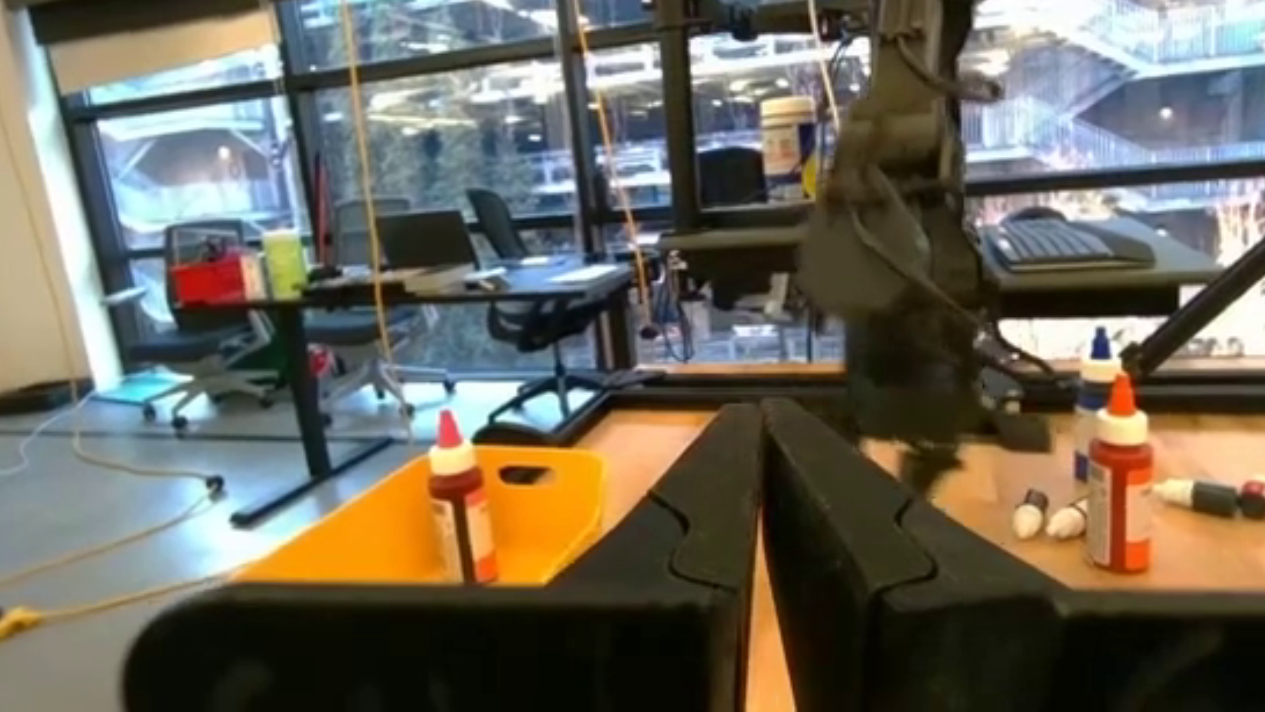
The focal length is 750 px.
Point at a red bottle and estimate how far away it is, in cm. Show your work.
Location: (1120, 460)
Edge pixels: (1118, 571), (1124, 374)
Size in pixels = √((1124 - 1118)² + (571 - 374)²) = 197 px
True size ≈ 11.9 cm
Distance = focal length · true size / size in pixels = 750 · 11.9 / 197 = 45.3 cm
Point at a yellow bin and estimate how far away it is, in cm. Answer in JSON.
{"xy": [369, 546], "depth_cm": 46.0}
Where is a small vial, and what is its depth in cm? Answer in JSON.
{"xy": [1027, 518], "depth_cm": 49.9}
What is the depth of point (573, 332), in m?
3.19
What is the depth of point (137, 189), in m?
4.06
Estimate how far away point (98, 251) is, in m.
4.19
